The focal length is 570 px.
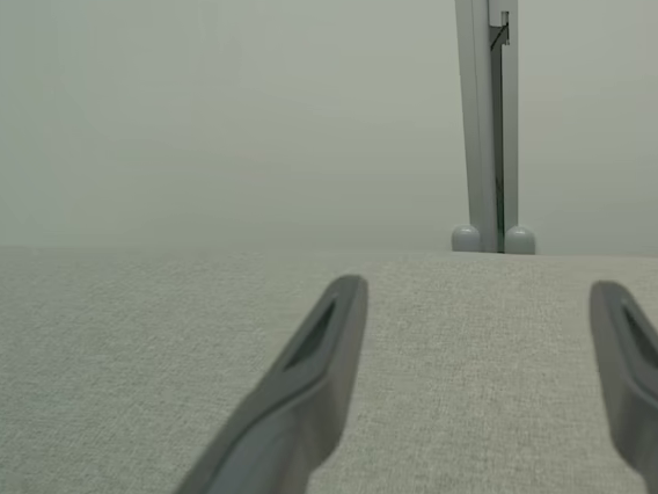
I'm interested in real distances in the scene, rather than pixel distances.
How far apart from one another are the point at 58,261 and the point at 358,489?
15.02 inches

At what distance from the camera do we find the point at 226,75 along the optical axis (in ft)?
2.394

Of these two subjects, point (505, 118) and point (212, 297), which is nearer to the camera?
point (212, 297)

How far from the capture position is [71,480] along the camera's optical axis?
0.282m

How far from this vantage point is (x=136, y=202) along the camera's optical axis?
0.884 metres

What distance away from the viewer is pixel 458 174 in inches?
26.40

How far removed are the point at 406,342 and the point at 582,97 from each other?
15.77 inches

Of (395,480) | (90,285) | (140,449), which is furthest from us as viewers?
(90,285)

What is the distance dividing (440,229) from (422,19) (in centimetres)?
25.0

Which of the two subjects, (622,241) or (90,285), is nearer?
(90,285)

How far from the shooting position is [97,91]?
814 mm

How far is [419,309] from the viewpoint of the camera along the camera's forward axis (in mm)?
352

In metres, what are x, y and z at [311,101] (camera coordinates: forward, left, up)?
(0.702, 0.019, 0.172)

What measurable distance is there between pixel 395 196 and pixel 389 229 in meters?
0.048

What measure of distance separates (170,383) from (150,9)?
1.769ft

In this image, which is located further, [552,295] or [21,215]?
[21,215]

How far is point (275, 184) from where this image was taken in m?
0.780

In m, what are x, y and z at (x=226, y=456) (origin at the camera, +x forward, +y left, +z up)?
(0.073, 0.012, -0.026)

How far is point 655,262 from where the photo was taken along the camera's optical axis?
0.365m

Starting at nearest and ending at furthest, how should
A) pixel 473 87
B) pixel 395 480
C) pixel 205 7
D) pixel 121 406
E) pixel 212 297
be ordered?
pixel 395 480, pixel 121 406, pixel 212 297, pixel 473 87, pixel 205 7

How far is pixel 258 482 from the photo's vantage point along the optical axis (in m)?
0.070

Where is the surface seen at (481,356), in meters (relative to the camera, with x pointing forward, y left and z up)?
(0.296, -0.081, -0.059)

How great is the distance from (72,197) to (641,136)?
78.3cm
